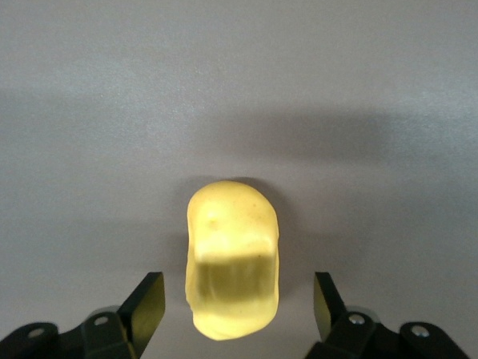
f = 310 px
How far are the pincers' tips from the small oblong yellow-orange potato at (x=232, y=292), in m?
0.008 metres

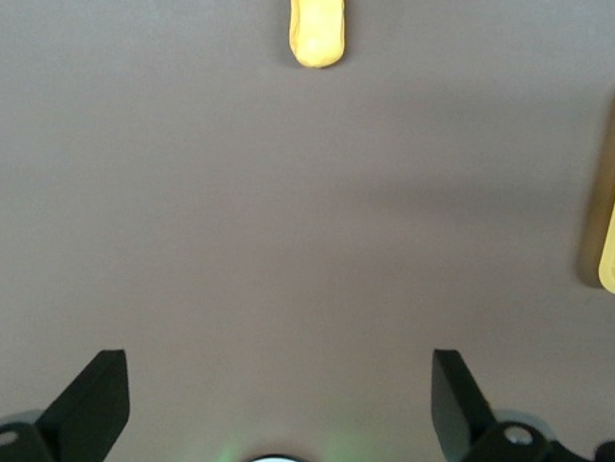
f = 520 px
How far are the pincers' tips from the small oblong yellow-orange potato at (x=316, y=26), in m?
0.406 metres

